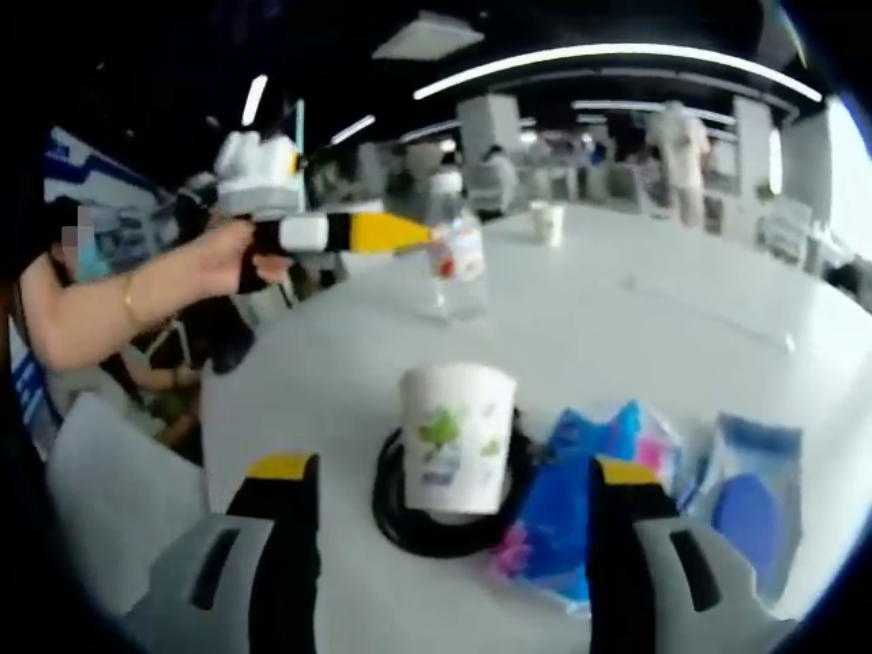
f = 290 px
If a depth cutoff kept only the closer of the bottle at (455, 251) and the white paper cup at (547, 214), would the bottle at (455, 251) be kept? Return JSON.

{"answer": "yes"}

With equal real widths, which would appear wider in the image: the white paper cup or the bottle at (455, 251)? Return JSON.

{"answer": "the bottle"}

